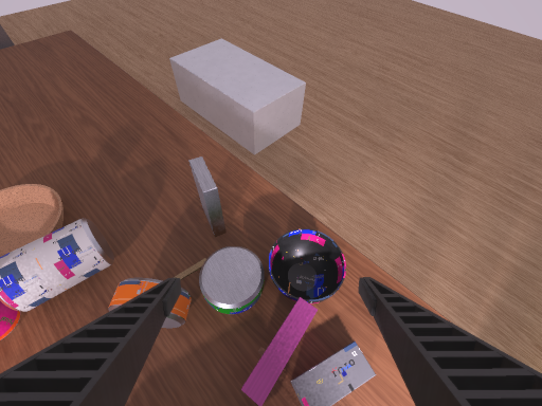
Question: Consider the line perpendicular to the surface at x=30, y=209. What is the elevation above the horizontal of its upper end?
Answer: 90 deg.

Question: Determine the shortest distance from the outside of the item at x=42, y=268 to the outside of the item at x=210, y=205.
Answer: 13.8 centimetres.

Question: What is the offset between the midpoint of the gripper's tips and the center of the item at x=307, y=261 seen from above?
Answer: 10.9 centimetres.

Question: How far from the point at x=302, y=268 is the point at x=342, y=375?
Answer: 14.0 centimetres.

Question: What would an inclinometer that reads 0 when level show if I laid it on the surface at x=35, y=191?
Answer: 66 deg.

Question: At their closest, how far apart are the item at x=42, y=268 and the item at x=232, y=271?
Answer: 12.2 centimetres.

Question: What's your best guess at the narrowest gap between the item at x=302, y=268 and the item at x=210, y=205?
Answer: 8.6 centimetres.

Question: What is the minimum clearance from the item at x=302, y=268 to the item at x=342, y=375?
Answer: 5.4 centimetres.

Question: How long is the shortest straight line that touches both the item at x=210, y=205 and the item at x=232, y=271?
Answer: 3.8 centimetres.

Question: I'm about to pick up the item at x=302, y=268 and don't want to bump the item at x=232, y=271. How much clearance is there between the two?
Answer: 0.9 centimetres.

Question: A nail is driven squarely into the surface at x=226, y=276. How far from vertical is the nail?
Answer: 0 deg.

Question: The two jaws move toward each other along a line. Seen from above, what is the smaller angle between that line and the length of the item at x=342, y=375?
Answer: 27 deg.

